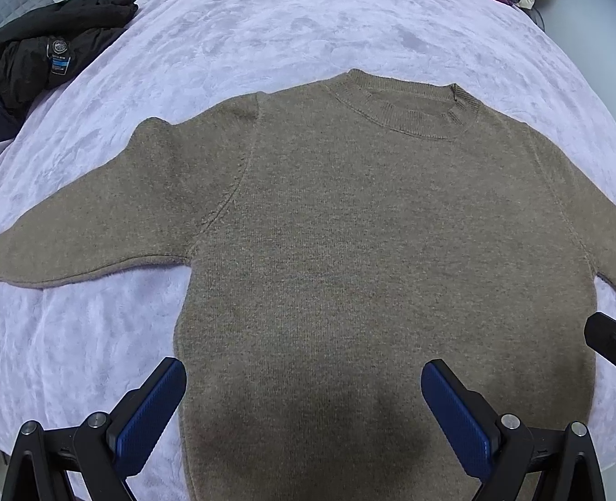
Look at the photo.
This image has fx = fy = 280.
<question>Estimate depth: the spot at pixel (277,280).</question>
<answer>Around 20.8 centimetres.</answer>
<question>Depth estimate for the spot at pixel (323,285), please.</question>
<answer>Around 20.4 centimetres.</answer>
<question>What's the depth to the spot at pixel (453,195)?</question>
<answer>Around 22.9 centimetres.</answer>
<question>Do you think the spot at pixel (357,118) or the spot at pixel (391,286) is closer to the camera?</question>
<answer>The spot at pixel (391,286).</answer>
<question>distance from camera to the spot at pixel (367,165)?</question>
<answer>Around 24.1 centimetres.</answer>
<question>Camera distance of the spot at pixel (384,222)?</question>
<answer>Around 22.2 centimetres.</answer>
